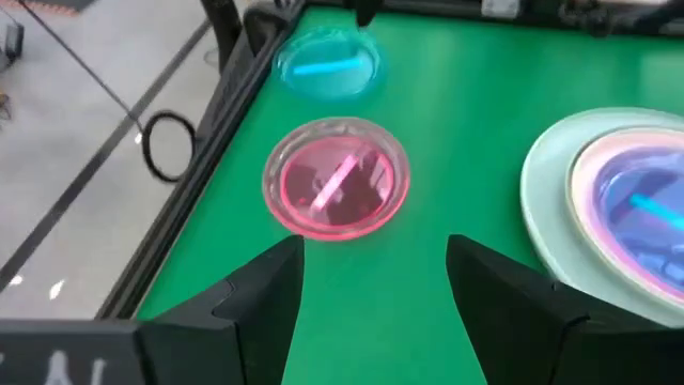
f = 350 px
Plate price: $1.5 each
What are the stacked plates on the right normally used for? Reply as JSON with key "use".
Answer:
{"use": "serving food"}
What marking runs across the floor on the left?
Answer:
a dark straight stripe
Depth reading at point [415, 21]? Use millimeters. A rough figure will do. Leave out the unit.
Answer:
541
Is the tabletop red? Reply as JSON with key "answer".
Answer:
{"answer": "no"}
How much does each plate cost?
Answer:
$1.5
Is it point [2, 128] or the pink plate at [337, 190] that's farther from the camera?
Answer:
point [2, 128]
